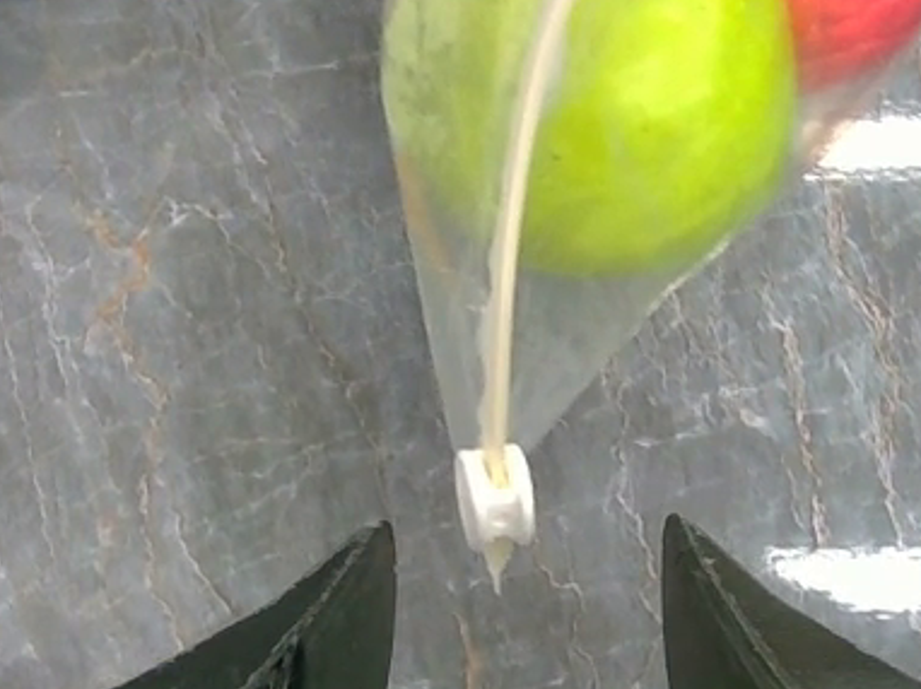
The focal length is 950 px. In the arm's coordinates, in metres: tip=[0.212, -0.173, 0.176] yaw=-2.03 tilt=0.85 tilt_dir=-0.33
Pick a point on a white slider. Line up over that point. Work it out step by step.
White slider: pixel (495, 499)
Going straight down, the gripper lands at: (605, 467)
Error right in the picture ≈ -0.003 m
Error up in the picture ≈ 0.009 m (measured in the arm's xy plane; from this camera angle, the point appears below the landing spot)
Picture right, in the arm's axes = (cos(yaw), sin(yaw)) = (cos(-2.03), sin(-2.03)) = (-0.443, -0.896)
Picture up, in the arm's axes = (-sin(yaw), cos(yaw)) = (0.896, -0.443)
Move = error right · picture right + error up · picture up = -0.003 · (-0.443, -0.896) + 0.009 · (0.896, -0.443) = (0.009, -0.001) m
Goal = tip + move = (0.212, -0.173) + (0.009, -0.001) = (0.221, -0.174) m
Distance to move = √(0.009² + (-0.001)²) = 0.009 m
Lined up before moving (within 0.02 m)? 0.009 < 0.02, so yes
